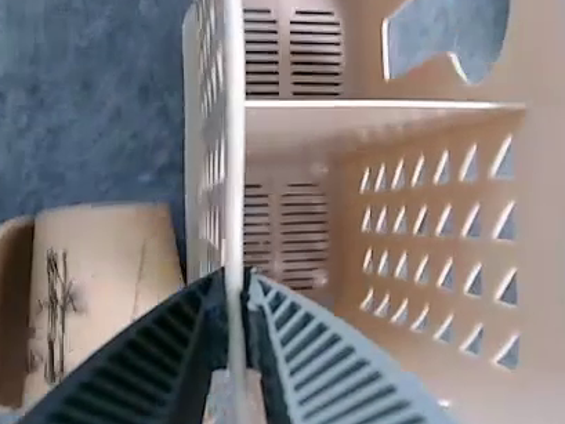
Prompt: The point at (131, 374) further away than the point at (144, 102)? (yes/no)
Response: No.

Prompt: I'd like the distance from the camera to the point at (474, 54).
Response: 276 mm.

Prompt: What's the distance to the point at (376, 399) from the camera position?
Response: 93 mm.

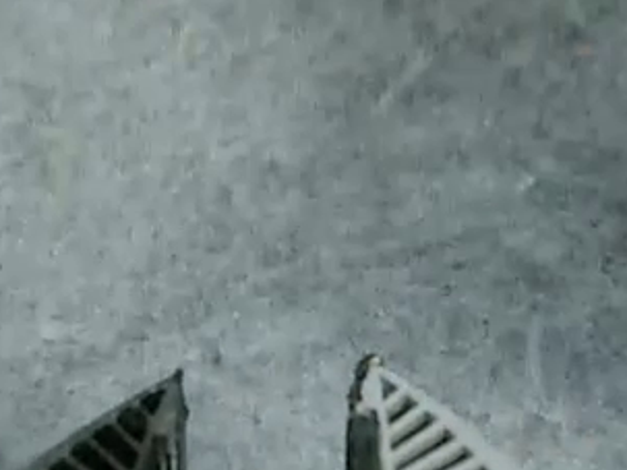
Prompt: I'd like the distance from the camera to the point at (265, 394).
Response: 204 mm.

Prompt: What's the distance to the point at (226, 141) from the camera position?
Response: 249 mm.

